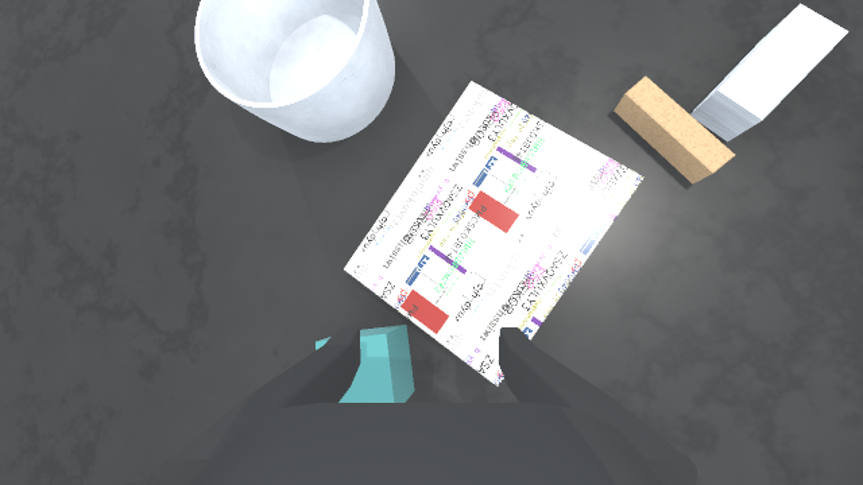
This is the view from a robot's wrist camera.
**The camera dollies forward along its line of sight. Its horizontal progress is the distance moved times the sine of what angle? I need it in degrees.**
13 degrees

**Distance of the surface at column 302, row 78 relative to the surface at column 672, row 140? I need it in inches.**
12 inches

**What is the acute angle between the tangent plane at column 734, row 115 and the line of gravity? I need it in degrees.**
0 degrees

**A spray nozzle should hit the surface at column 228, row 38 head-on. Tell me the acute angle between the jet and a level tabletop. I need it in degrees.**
3 degrees

